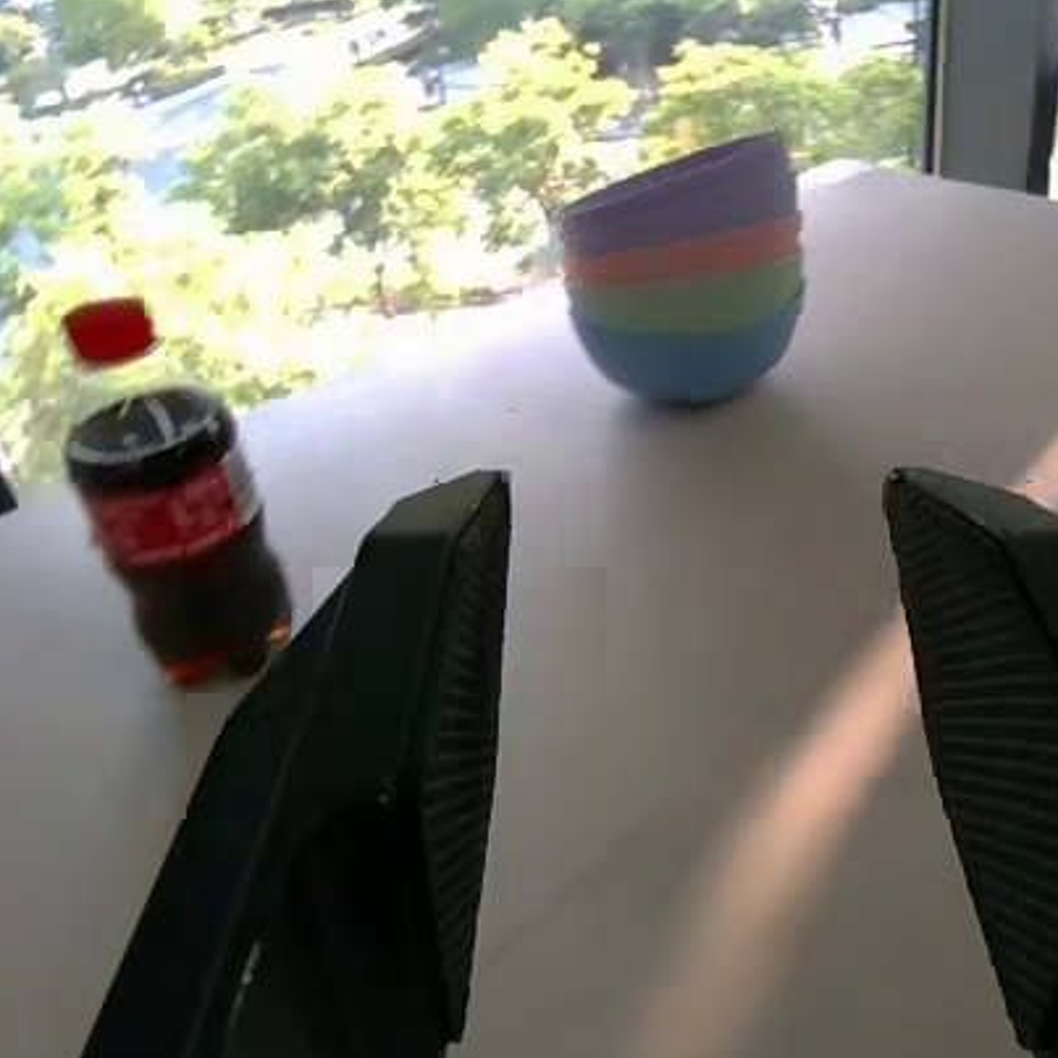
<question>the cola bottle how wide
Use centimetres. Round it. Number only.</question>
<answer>5</answer>
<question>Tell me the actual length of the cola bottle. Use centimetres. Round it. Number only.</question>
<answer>13</answer>
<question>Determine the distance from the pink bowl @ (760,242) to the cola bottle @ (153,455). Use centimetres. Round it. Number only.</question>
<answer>27</answer>
